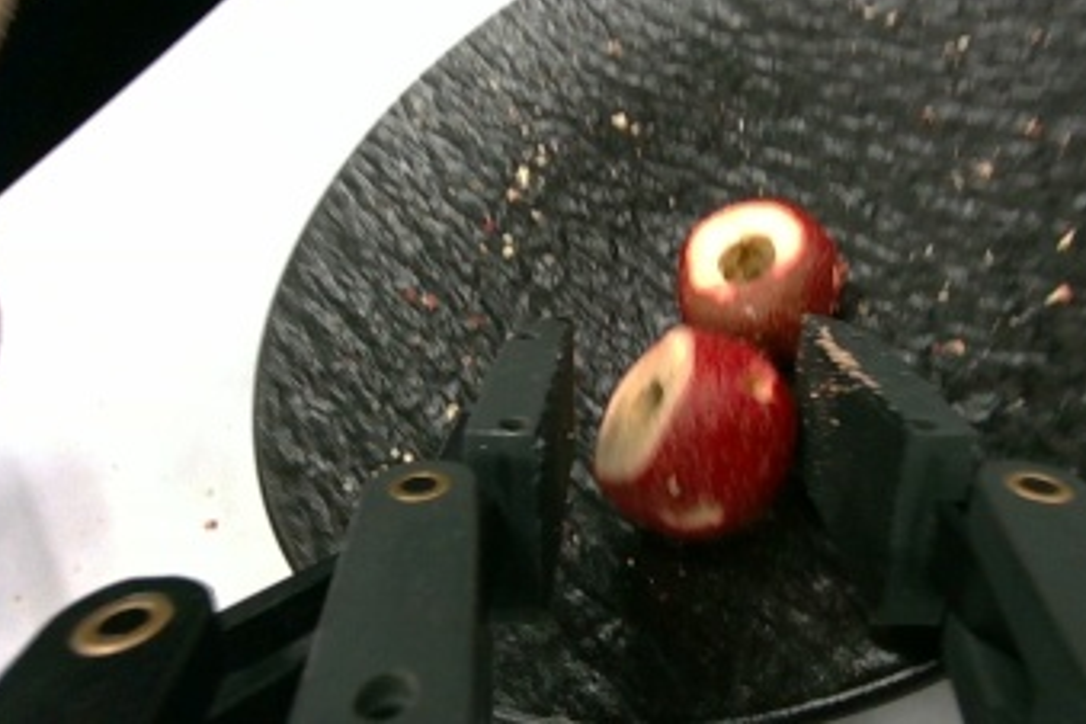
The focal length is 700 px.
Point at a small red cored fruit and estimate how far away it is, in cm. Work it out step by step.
Pixel: (696, 434)
Endpoints: (665, 534), (731, 337)
Size in the image = √((731 − 665)² + (534 − 337)²) = 208 px
Actual size ≈ 2.7 cm
Distance = focal length × actual size ÷ size in the image = 700 × 2.7 ÷ 208 = 9.1 cm
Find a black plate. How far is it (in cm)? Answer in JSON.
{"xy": [1026, 116], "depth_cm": 12.6}
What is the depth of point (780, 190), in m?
0.149
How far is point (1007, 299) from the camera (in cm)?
11.1
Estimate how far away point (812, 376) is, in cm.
9.0
